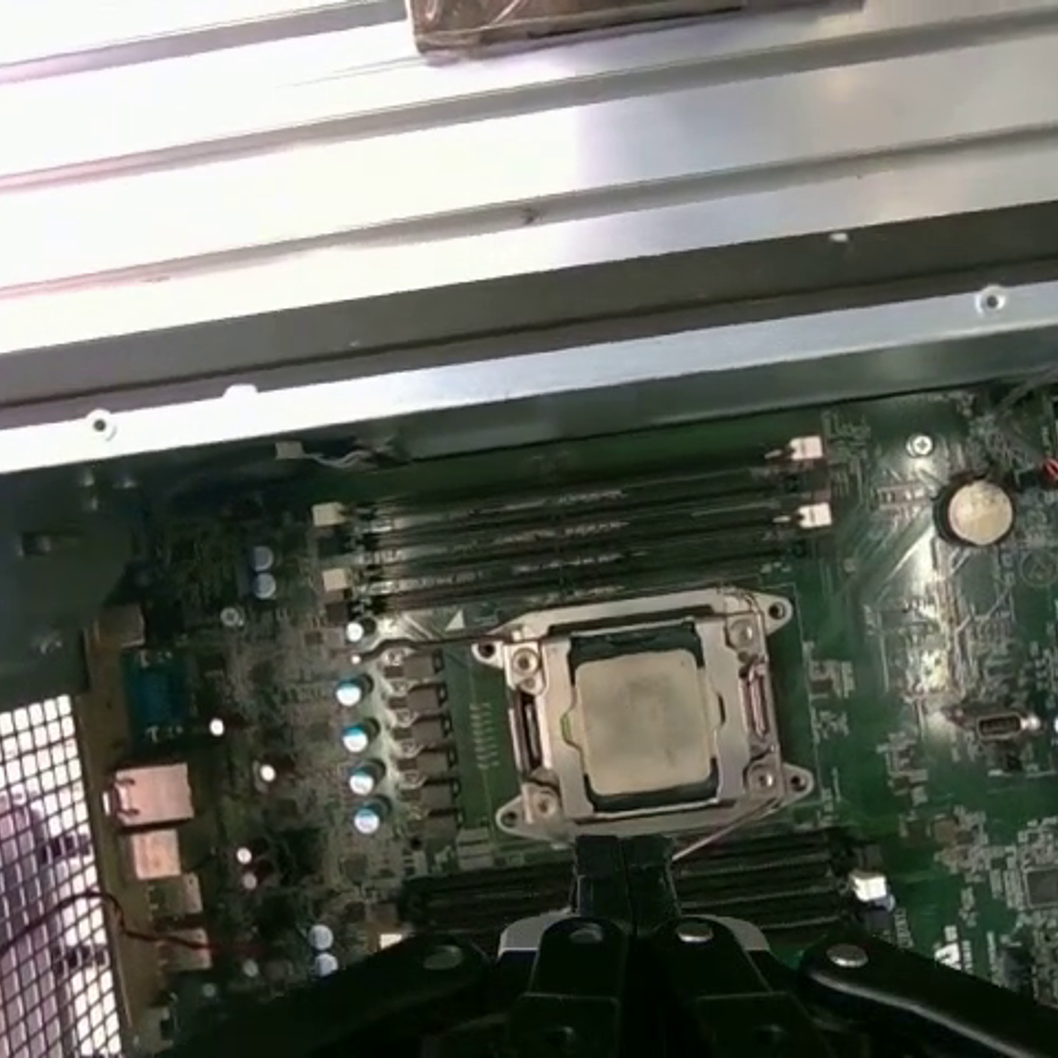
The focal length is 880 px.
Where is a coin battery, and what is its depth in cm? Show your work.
Location: (973, 512)
Opposite edges: (937, 512), (1015, 512)
Apparent span = 1015 − 937 = 78 px
True span ≈ 2.4 cm
Distance = focal length × true span ÷ apparent span = 880 × 2.4 ÷ 78 = 27.1 cm
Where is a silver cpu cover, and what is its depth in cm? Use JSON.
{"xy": [532, 719], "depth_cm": 27.9}
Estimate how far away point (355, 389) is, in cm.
13.4
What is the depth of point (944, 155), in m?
0.30
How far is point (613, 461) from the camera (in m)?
0.28
